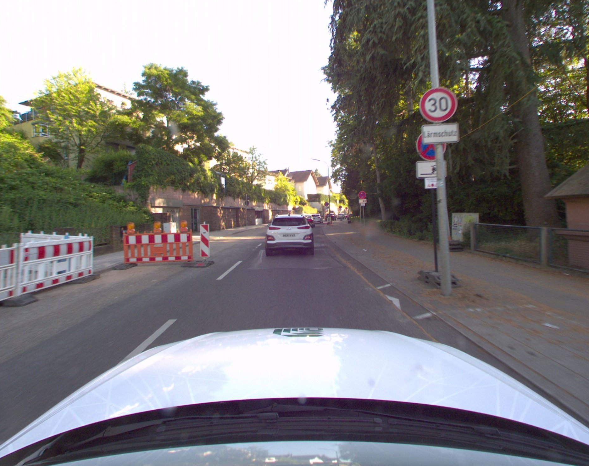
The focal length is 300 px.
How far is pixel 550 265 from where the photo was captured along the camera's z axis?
6878 mm

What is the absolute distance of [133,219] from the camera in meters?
15.6

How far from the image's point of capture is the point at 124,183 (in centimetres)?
1928

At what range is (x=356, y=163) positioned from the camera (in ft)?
103

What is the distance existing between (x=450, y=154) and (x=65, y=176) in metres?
22.0

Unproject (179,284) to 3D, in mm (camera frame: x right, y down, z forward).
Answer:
(-2599, 1136, 6977)

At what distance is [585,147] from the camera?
11.7m

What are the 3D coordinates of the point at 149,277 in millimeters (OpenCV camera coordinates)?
(-3732, 1109, 7937)

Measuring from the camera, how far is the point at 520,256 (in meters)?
7.76

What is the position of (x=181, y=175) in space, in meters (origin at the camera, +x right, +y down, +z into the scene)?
(-8.85, -4.47, 23.67)

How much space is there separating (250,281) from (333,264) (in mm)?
2870

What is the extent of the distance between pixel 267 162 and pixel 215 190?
2184 centimetres

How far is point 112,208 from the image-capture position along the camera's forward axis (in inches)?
661

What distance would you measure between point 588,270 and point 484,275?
1.69 metres

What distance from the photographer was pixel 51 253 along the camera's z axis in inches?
258

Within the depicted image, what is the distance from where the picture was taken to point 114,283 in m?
7.25

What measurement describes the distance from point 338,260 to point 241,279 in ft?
12.6

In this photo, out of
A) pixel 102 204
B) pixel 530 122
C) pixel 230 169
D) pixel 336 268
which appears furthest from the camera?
pixel 230 169

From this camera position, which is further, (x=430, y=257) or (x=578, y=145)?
(x=578, y=145)

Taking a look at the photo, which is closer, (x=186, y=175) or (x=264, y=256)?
(x=264, y=256)

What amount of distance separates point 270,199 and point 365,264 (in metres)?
46.6

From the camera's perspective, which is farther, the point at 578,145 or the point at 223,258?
the point at 578,145

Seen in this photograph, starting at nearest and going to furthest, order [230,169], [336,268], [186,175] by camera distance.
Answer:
[336,268] → [186,175] → [230,169]
